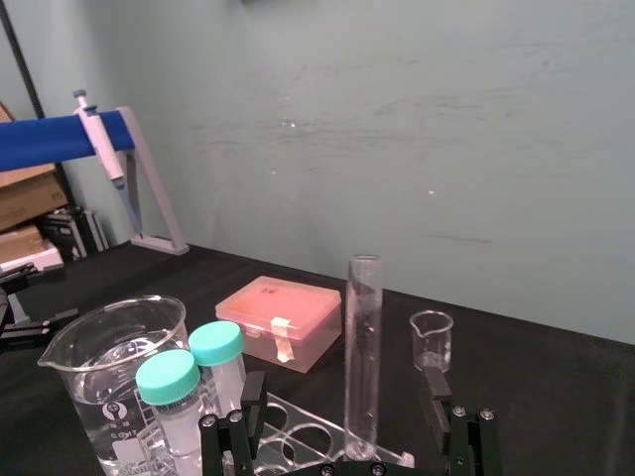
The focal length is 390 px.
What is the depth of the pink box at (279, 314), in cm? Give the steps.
True size ≈ 9.7 cm
Edge pixels: (270, 362), (286, 281)
Size in the image = √((286 - 270)² + (362 - 281)²) = 83 px
Depth = focal length × true size / size in the image = 390 × 9.7 / 83 = 45.6 cm
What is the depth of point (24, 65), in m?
0.967
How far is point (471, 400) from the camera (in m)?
0.345
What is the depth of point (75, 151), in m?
0.624
